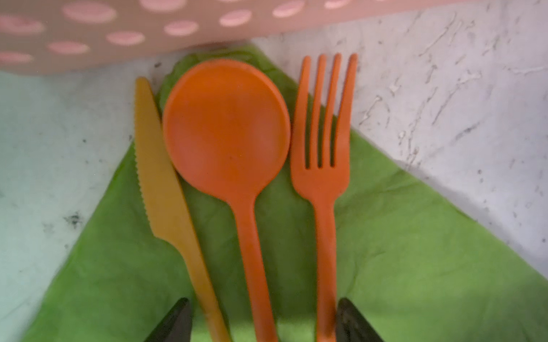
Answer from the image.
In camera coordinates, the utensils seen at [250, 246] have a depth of 89 mm.
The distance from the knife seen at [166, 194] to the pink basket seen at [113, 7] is 56 mm.
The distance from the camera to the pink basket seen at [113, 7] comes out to 47 mm.
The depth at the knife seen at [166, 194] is 87 mm.
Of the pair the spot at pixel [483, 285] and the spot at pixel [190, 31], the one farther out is the spot at pixel [483, 285].
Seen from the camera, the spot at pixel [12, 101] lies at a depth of 82 mm.
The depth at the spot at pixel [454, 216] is 102 mm.
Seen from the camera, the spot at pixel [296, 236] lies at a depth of 97 mm.
